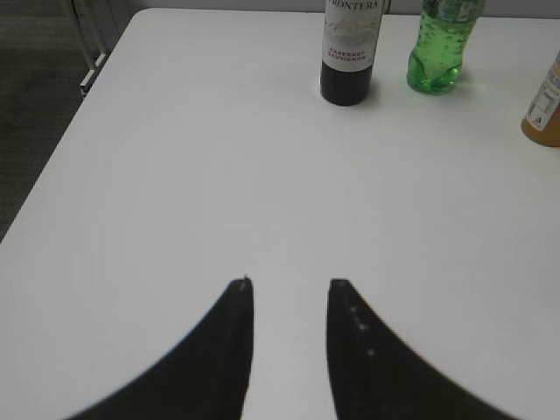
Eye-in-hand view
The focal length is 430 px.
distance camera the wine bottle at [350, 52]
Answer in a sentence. The wine bottle at [350, 52] is at a depth of 19.5 inches.
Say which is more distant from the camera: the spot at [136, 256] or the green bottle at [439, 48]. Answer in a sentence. Checking the spot at [136, 256] against the green bottle at [439, 48], the farther from the camera turns out to be the green bottle at [439, 48].
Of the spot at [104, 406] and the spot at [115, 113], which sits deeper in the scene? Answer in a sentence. Out of the spot at [104, 406] and the spot at [115, 113], the one further from the camera is the spot at [115, 113].
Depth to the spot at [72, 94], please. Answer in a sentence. From the viewpoint of this photo, the spot at [72, 94] is 66.5 inches away.
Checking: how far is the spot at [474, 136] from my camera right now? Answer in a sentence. The z-distance from the camera to the spot at [474, 136] is 19.8 inches.
